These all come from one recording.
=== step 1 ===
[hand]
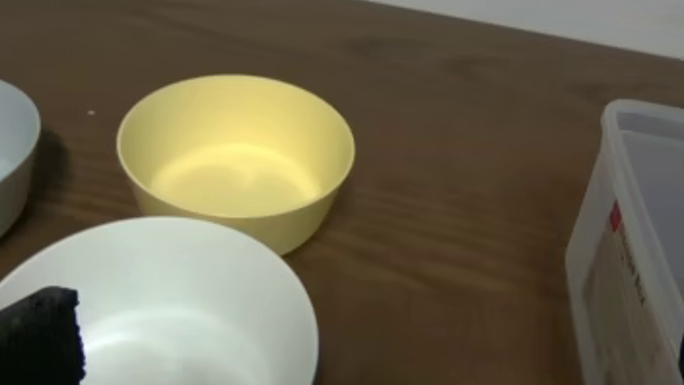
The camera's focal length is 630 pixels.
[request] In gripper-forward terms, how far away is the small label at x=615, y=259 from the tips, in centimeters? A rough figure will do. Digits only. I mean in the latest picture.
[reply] 13
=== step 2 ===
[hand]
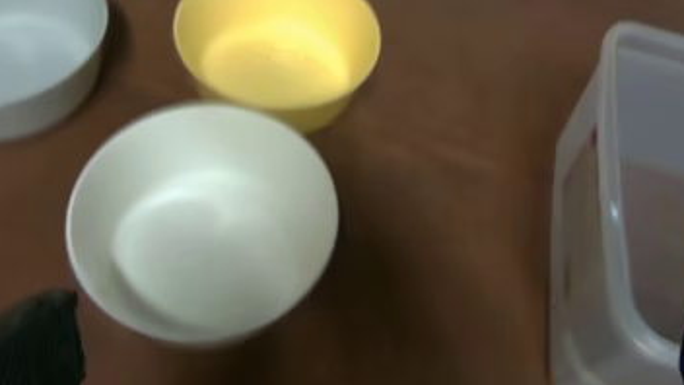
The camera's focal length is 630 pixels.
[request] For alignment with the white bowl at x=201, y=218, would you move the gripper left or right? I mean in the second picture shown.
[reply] left
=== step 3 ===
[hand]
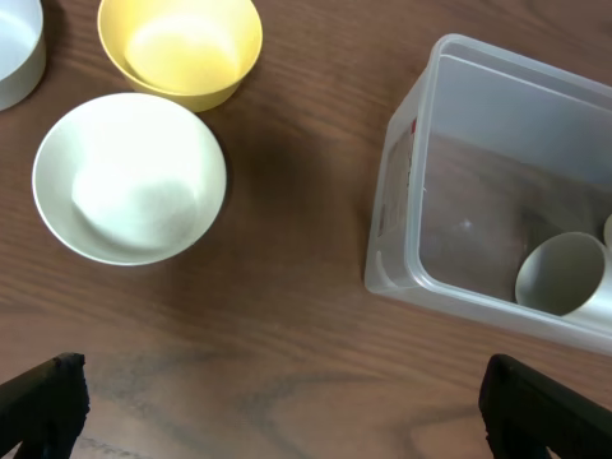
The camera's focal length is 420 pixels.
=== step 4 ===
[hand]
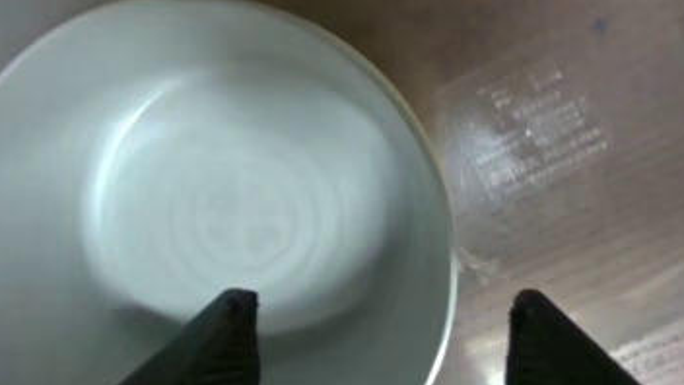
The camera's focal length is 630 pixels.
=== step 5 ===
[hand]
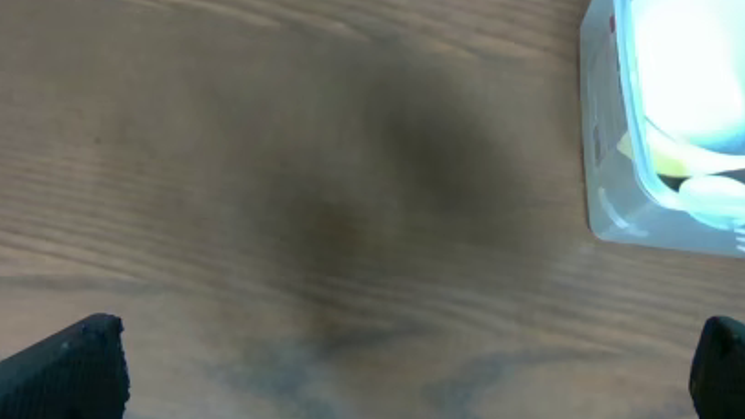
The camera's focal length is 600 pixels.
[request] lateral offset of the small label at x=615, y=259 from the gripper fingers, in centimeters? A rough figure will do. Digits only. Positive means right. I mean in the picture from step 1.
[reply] +10
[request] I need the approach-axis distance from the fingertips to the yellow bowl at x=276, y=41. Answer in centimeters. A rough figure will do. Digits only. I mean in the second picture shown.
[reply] 32
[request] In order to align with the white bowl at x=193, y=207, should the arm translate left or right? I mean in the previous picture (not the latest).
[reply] left
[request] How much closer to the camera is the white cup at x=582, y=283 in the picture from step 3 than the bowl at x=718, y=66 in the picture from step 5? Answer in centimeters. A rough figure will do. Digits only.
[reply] 6
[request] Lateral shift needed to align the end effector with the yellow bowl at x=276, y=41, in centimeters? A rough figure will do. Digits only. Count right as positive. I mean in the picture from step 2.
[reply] -6
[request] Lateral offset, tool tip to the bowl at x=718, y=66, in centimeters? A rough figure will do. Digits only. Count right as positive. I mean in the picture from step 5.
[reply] +20
